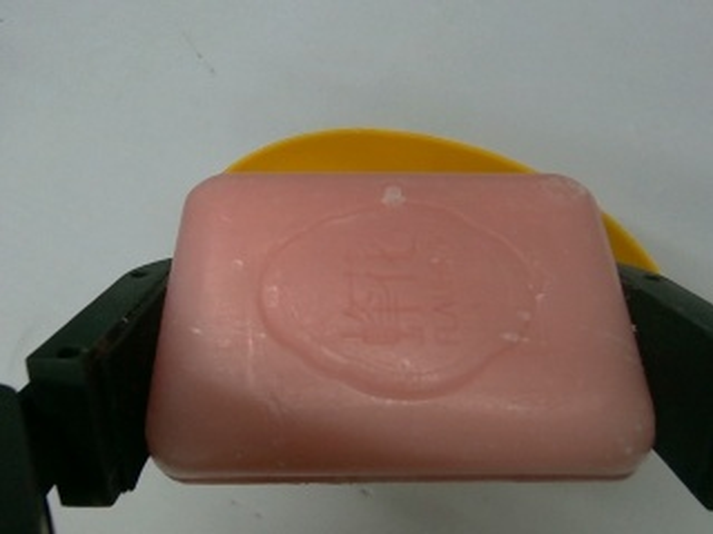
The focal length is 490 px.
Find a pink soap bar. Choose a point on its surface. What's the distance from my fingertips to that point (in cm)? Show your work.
Where the fingertips would meet: at (384, 304), depth ≈ 11.2 cm
Pink soap bar: at (397, 343), depth ≈ 7.3 cm
Forward = object depth − fingertip depth = 7.3 − 11.2 = -3.9 cm
Right of the fingertips ≈ -0.1 cm
Down from the fingertips ≈ 0.3 cm
Straight-line distance = √(forward² + right² + down²) = √((-3.9)² + (-0.1)² + 0.3²) = 3.9 cm
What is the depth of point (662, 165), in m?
0.17
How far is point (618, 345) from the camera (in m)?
0.07
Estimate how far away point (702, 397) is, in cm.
7.0
